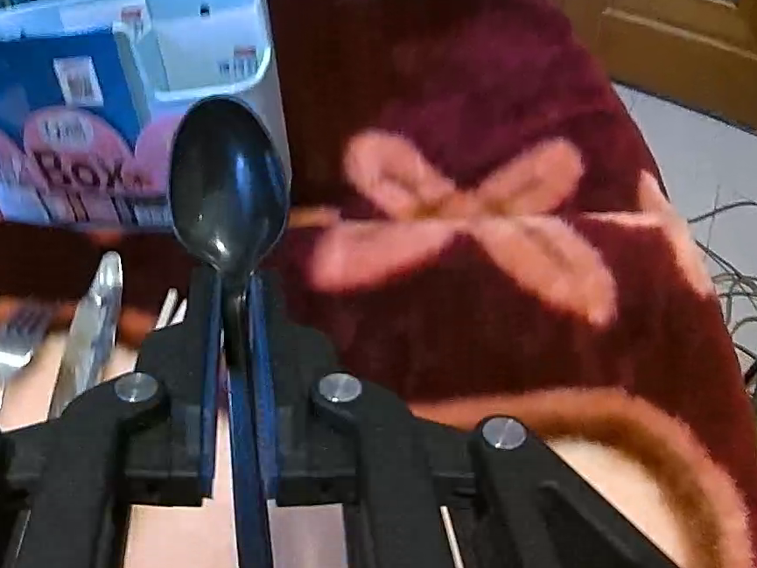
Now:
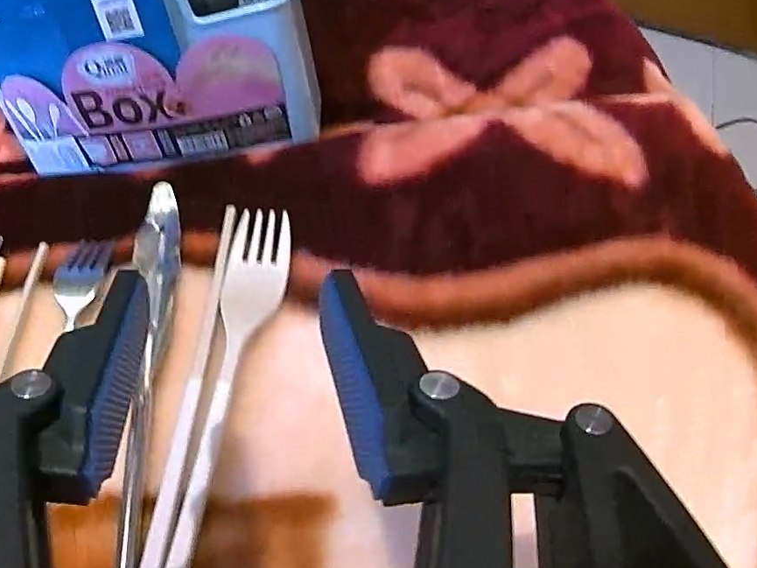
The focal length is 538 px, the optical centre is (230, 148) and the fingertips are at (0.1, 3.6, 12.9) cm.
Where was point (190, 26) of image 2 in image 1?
[151, 101]
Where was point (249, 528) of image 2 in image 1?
out of view
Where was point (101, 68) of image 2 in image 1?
[60, 131]
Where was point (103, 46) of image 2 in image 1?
[63, 110]
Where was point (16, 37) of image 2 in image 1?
out of view
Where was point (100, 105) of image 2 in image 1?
[59, 166]
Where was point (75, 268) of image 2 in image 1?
[15, 328]
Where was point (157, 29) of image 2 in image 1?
[117, 100]
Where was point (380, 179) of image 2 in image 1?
[328, 285]
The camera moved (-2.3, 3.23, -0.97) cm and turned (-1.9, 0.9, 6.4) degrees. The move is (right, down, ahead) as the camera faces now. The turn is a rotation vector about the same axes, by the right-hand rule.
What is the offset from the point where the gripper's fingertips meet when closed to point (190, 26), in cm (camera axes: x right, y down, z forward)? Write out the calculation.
Same point in image 1: (151, 101)
Lens distortion: small
With the camera's turn undone = (151, 101) rotated by (1.9, -0.9, -6.4) degrees = (136, 93)
Shift in y = 93 - 26 = 67 px
Pixels from centre = 93 - 148 = -55 px
Depth = (focal length * move down - pixels from centre * move ahead) / shift = (538 * 3.23 - (-55) * (-0.97)) / 67 = (1737.74 - 53.35) / 67 = 1684.39 / 67 = 25.1 cm
Right of the camera = (x - centre x) * depth / focal length = (190 - 230) * 25.1 / 538 = -1.9 cm
Down from the camera = (y - centre y) * depth / focal length = (26 - 148) * 25.1 / 538 = -5.7 cm
From the fingertips = (right, down, depth) - fingertips = (-1.9, -5.7, 25.1) - (0.1, 3.6, 12.9) = (-2.0, -9.3, 12.2) cm
Would the fingertips close on that exact spot? no
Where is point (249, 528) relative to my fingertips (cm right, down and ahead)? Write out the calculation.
Same point in image 1: out of view, so can't triangulate
Depth by eye ~ 13.7 cm
Right of the camera ~ 0.6 cm
Down from the camera ~ 11.8 cm
From the fingertips = (right, down, depth) - fingertips = (0.6, 11.8, 13.7) - (0.1, 3.6, 12.9) = (0.5, 8.2, 0.8) cm
Would the fingertips close on that exact spot? no
